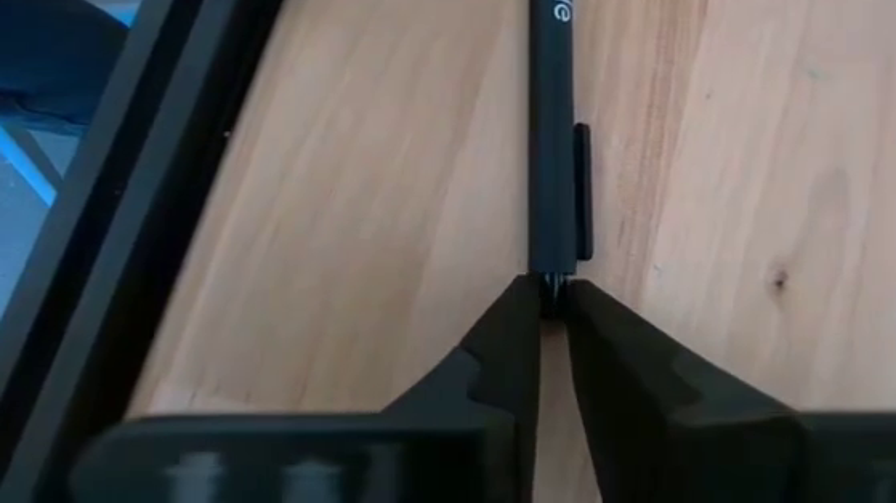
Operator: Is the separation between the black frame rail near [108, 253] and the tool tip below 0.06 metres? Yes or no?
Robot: No
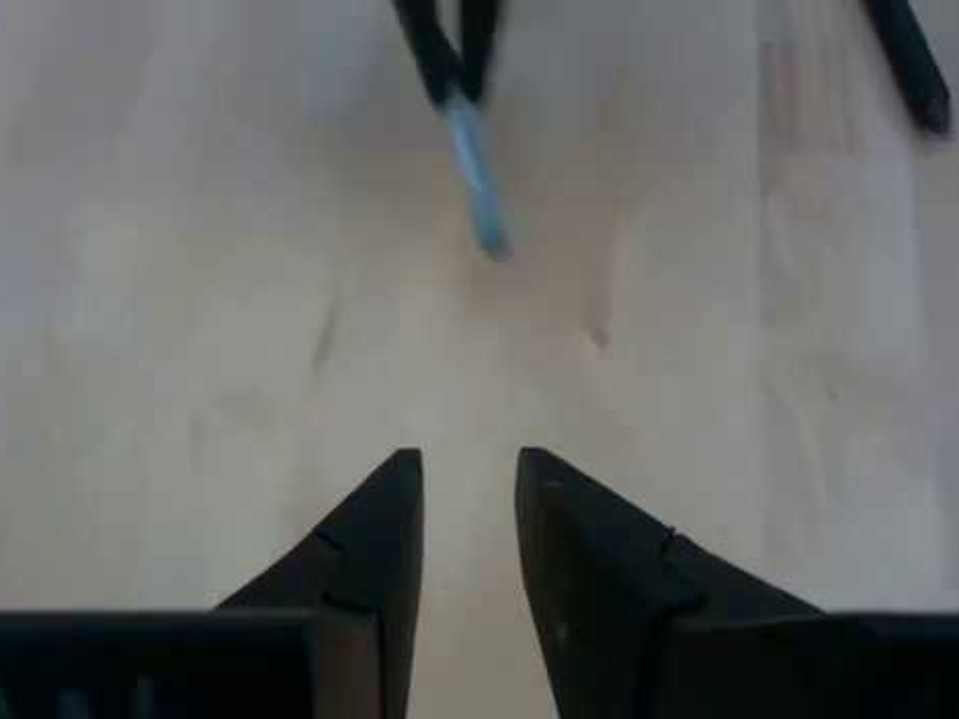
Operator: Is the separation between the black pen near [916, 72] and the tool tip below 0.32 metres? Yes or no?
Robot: Yes
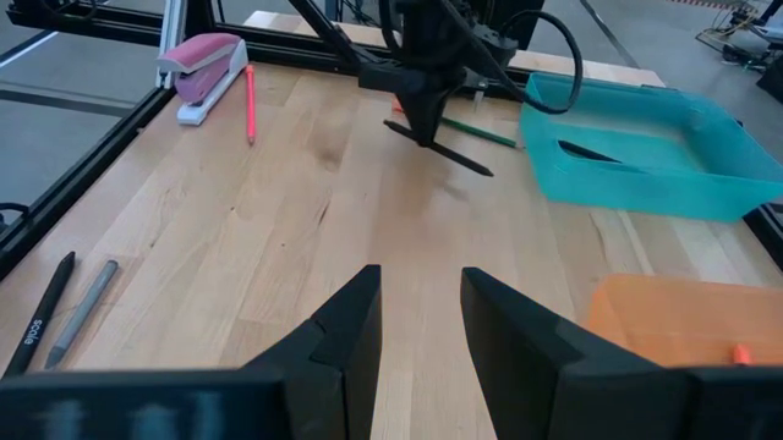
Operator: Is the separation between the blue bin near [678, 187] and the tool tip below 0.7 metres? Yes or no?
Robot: Yes
